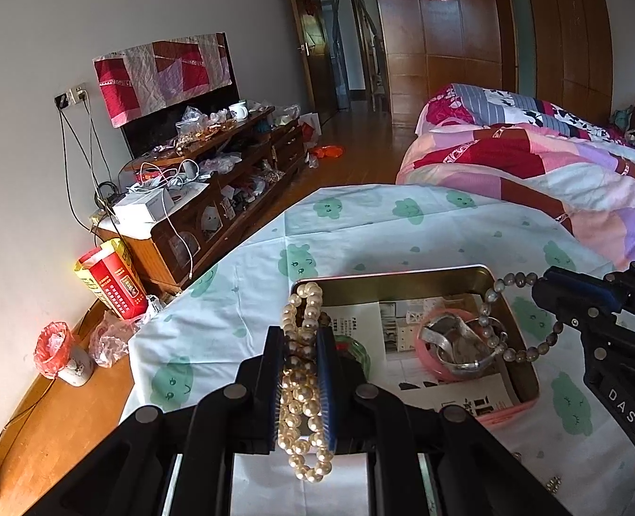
Let me check the distance from the spot at pixel (379, 133) to the spot at pixel (217, 404). In inches, please. Number only. 121.1
Can you tell me which is farther away, the spot at pixel (369, 305) or the spot at pixel (217, 404)? spot at pixel (369, 305)
What distance separates the spot at pixel (379, 133) from the camera (inches)? Number only. 108.7
